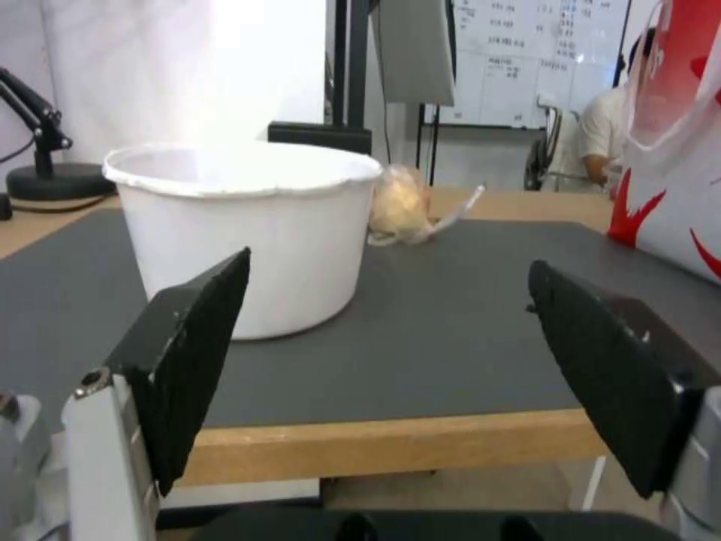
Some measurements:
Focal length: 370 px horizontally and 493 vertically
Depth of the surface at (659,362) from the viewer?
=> That's 8 cm.
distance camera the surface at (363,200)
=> Looks like 30 cm.
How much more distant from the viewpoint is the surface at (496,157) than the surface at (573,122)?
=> 101 cm behind.
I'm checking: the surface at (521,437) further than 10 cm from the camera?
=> Yes
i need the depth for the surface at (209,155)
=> The depth is 41 cm.
